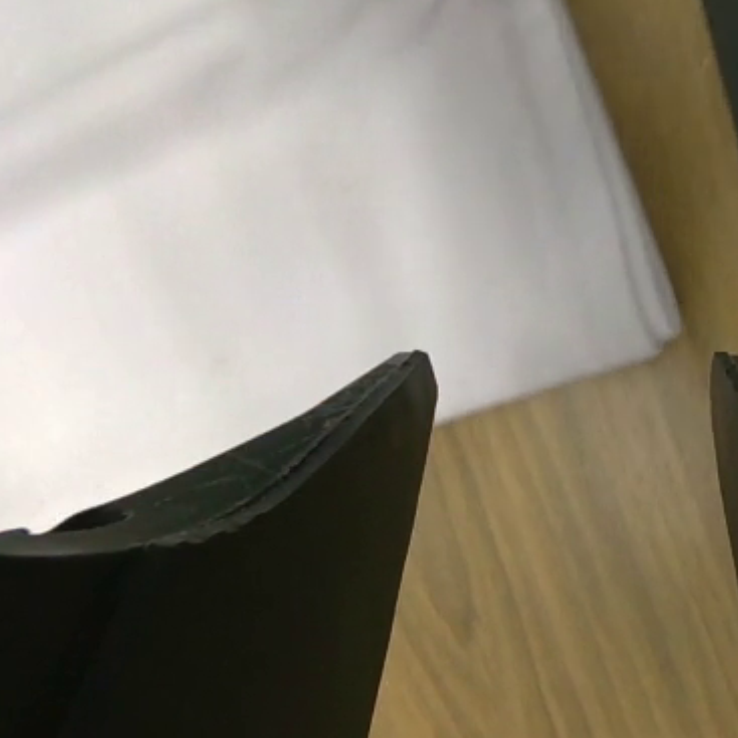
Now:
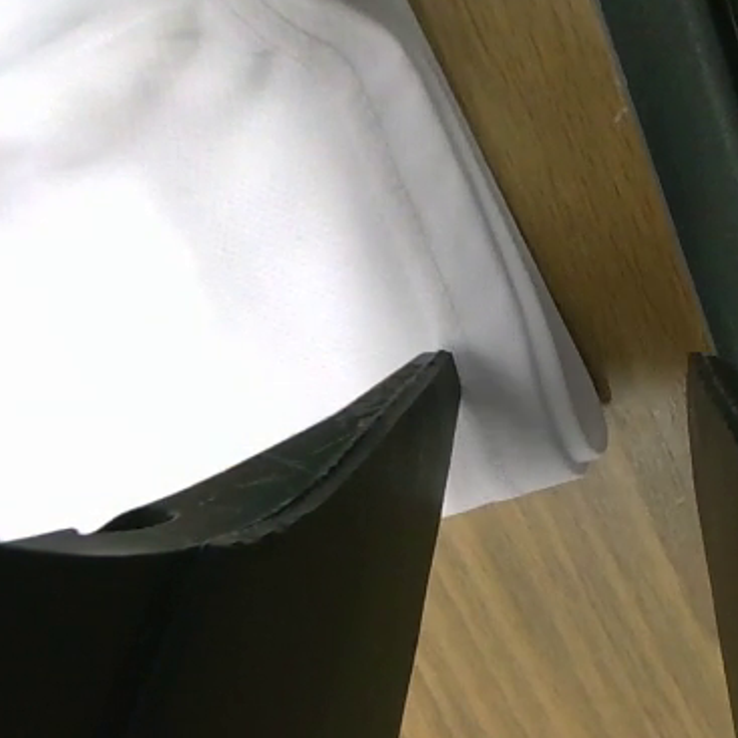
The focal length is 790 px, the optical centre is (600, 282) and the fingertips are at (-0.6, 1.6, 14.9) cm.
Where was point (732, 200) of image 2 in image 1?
out of view
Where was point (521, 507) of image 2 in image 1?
[598, 387]
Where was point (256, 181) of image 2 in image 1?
[418, 100]
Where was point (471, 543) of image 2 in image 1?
[551, 422]
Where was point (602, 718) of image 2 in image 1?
[653, 600]
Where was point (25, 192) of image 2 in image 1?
[236, 105]
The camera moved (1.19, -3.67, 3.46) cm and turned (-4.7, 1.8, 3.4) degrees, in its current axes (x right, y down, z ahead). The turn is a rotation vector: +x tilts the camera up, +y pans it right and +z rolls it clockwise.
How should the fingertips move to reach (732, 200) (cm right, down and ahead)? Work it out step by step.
In image 1: out of view, so can't triangulate
Estimated depth ≈ 14.5 cm
Right of the camera = (x - centre x) × depth / focal length = (732 - 600) × 14.5 / 790 = 2.4 cm
Down from the camera = (y - centre y) × depth / focal length = (200 - 282) × 14.5 / 790 = -1.5 cm
Offset = (right, down, depth) - fingertips = (2.4, -1.5, 14.5) - (-0.6, 1.6, 14.9) = (3.0, -3.1, -0.4) cm
Between the fingers? no
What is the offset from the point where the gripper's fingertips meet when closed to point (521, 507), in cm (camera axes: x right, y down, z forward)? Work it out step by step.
In image 1: (598, 387)
Lens distortion: small
Without the rotation = (598, 387) rotated by (4.7, -1.8, -3.4) degrees = (578, 322)
Disparity in y = 322 - 507 = -185 px
Pixels from centre = 322 - 282 = 40 px
Depth = (focal length × move down - pixels from centre × move ahead) / disparity = (790 × (-3.67) - 40 × 3.46) / (-185) = (-2899.3 - 138.4) / (-185) = -3037.7 / (-185) = 16.4 cm
Right of the camera = (x - centre x) × depth / focal length = (521 - 600) × 16.4 / 790 = -1.6 cm
Down from the camera = (y - centre y) × depth / focal length = (507 - 282) × 16.4 / 790 = 4.7 cm
Offset = (right, down, depth) - fingertips = (-1.6, 4.7, 16.4) - (-0.6, 1.6, 14.9) = (-1.0, 3.1, 1.5) cm
Between the fingers? no
